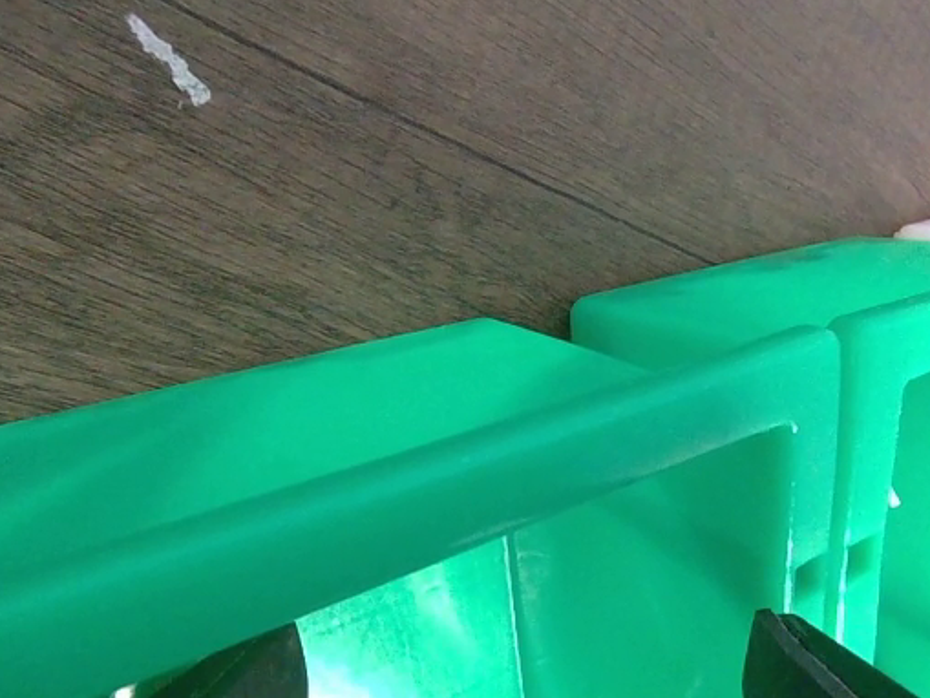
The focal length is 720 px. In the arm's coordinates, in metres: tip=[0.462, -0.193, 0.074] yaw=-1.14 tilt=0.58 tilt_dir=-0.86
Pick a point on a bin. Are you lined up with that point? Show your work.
Bin: at (565, 602)
Where the gripper would land: (362, 496)
Offset right in the image ≈ 0.036 m
Offset up in the image ≈ -0.025 m
Image right, in the arm's axes = (cos(yaw), sin(yaw)) = (cos(-1.14), sin(-1.14)) = (0.418, -0.909)
Image up, in the arm's axes = (-sin(yaw), cos(yaw)) = (0.909, 0.418)
Move = offset right × image right + offset up × image up = 0.036 × (0.418, -0.909) + (-0.025) × (0.909, 0.418) = (-0.008, -0.043) m
Goal = tip + move = (0.462, -0.193) + (-0.008, -0.043) = (0.454, -0.236) m
Distance to move = √((-0.008)² + (-0.043)²) = 0.044 m
Lined up (within 0.02 m)? 0.044 ≥ 0.02, so no
